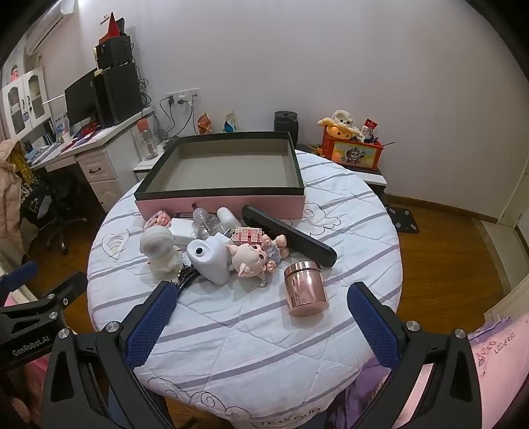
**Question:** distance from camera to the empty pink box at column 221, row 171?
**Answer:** It's roughly 42.2 cm from the lens.

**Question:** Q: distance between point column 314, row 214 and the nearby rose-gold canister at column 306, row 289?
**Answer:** It's about 16.2 cm.

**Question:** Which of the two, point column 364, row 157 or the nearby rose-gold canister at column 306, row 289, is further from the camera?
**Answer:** Point column 364, row 157 is the more distant one.

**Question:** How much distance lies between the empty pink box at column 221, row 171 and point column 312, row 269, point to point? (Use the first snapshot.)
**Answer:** 29.8 cm or so.

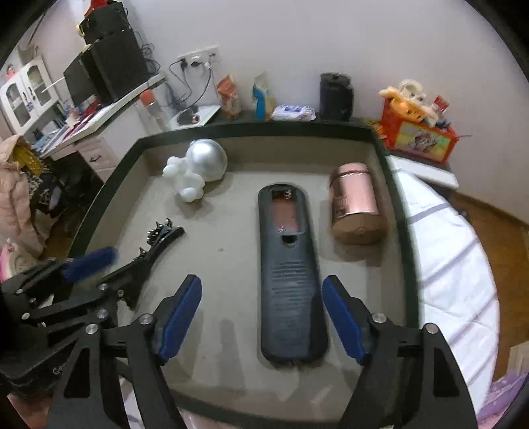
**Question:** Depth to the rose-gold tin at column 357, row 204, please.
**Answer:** 13.0 cm from the camera.

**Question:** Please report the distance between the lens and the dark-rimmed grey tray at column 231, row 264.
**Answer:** The dark-rimmed grey tray at column 231, row 264 sits about 16.6 cm away.

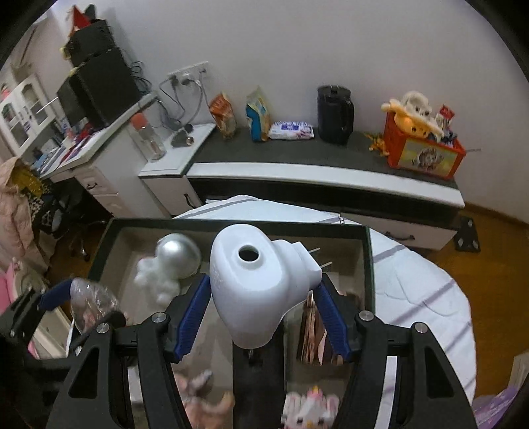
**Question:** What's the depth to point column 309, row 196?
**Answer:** Roughly 72.4 cm from the viewpoint.

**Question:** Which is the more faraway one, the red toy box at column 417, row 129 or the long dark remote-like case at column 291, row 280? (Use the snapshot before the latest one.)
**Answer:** The red toy box is farther.

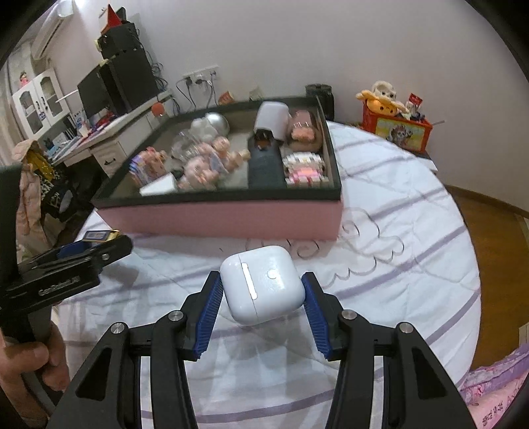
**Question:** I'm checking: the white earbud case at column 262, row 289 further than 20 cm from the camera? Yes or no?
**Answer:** no

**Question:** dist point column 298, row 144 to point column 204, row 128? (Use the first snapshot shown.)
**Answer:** Just about 59.9 cm.

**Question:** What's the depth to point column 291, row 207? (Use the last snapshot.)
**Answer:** 15.0 cm.

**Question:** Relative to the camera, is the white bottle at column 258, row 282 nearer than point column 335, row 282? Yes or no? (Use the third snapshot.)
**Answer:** yes

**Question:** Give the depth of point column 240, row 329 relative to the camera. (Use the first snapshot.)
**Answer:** It's roughly 20.7 cm from the lens.

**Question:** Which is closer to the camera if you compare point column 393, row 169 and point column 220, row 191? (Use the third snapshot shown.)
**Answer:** Going with point column 393, row 169.

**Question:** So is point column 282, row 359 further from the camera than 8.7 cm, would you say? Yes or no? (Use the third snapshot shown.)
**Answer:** yes

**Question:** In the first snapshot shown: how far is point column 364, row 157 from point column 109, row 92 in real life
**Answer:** They're about 149.4 cm apart.

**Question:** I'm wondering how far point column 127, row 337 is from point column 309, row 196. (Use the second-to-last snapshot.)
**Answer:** Looks like 71.9 cm.

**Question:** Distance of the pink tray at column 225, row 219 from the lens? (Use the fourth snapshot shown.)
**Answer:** The depth is 17.2 cm.

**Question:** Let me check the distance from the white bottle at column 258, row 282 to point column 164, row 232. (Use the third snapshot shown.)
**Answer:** Best guess: 16.2 cm.

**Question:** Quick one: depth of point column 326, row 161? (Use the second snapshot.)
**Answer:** Its depth is about 20.0 cm.

